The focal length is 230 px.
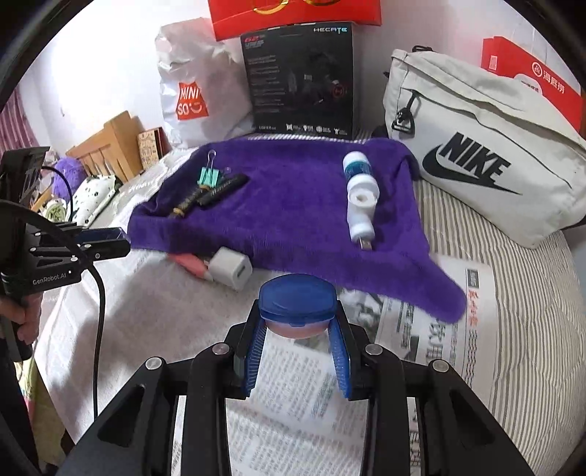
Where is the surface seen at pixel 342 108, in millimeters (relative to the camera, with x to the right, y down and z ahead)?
(81, -252, 343)

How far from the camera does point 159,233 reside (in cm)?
22.2

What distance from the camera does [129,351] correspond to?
0.507 feet

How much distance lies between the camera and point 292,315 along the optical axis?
9.3 centimetres

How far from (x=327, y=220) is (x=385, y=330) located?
0.13 meters

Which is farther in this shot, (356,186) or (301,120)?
(301,120)

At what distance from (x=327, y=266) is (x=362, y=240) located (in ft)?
0.16

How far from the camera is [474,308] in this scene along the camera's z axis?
0.498ft

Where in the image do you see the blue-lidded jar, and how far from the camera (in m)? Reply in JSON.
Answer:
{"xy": [296, 306], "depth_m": 0.095}

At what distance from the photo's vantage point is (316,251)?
0.570 ft

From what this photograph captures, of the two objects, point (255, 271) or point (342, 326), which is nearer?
point (342, 326)

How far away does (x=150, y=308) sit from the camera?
0.19 meters

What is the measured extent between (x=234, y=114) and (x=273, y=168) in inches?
7.91

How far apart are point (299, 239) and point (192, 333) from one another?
0.449 feet

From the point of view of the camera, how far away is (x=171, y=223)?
0.21 metres

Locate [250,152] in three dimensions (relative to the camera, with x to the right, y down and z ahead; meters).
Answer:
(-0.078, -0.158, 0.341)

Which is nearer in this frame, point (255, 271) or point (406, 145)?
point (255, 271)

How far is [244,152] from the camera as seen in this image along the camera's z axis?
343 mm
